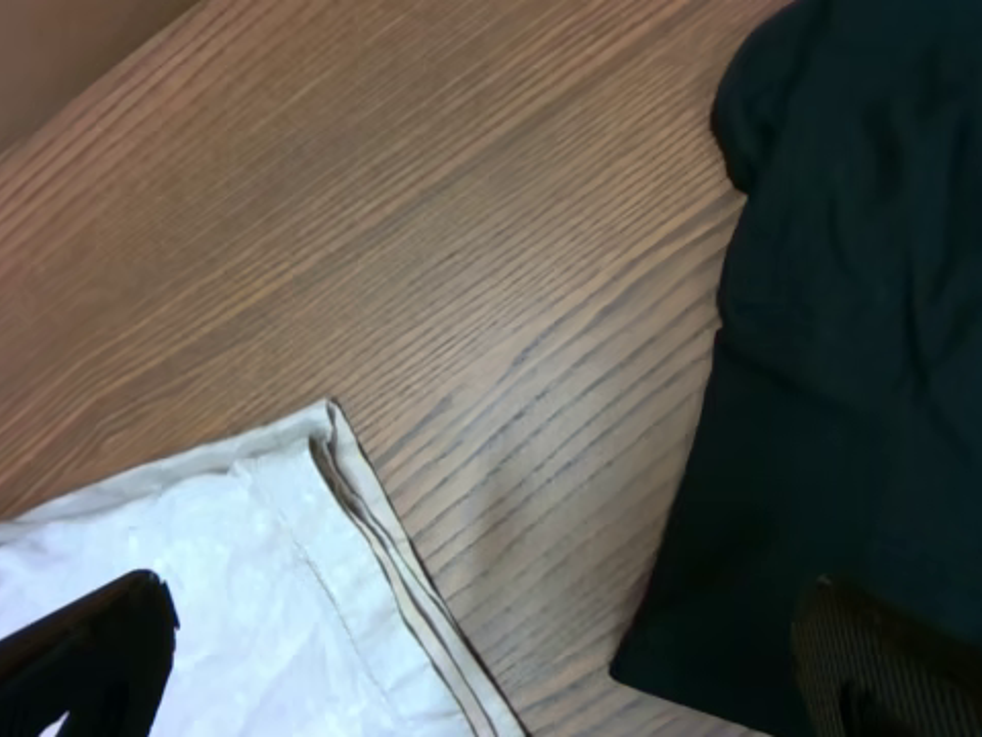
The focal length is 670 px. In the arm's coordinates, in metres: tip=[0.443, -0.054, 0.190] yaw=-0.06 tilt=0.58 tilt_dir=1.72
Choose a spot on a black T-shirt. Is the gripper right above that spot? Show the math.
Black T-shirt: at (919, 457)
Going straight down, the gripper lands at: (544, 508)
Gap right in the picture ≈ 0.149 m
Gap up in the picture ≈ 0.023 m
Picture right, in the arm's axes = (cos(yaw), sin(yaw)) = (cos(-0.06), sin(-0.06)) = (0.998, -0.060)
Picture up, in the arm's axes = (-sin(yaw), cos(yaw)) = (0.060, 0.998)
Move = gap right × picture right + gap up × picture up = 0.149 × (0.998, -0.060) + 0.023 × (0.060, 0.998) = (0.150, 0.014) m
Target = tip + move = (0.443, -0.054) + (0.150, 0.014) = (0.593, -0.040) m
Length of the move = √(0.150² + 0.014²) = 0.151 m
Lined up (within 0.02 m)? 0.151 ≥ 0.02, so no
